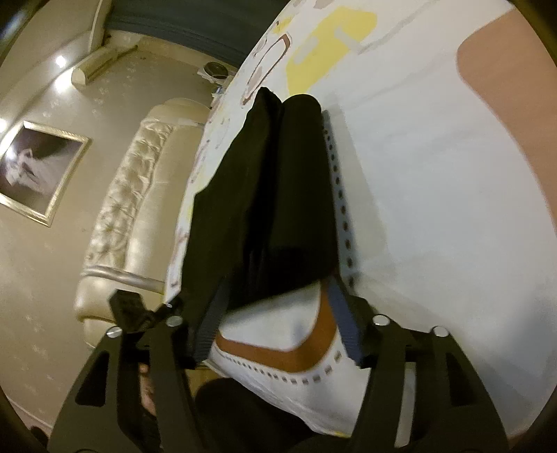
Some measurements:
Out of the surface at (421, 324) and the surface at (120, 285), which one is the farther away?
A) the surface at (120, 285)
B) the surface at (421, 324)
A) the surface at (120, 285)
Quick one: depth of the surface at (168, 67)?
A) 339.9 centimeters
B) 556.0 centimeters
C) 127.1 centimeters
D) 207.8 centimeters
D) 207.8 centimeters
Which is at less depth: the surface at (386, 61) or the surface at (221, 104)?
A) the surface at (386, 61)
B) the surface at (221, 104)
A) the surface at (386, 61)
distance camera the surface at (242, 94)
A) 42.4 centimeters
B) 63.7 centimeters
B) 63.7 centimeters
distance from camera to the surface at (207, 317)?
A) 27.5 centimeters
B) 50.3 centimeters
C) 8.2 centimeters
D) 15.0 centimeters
C) 8.2 centimeters
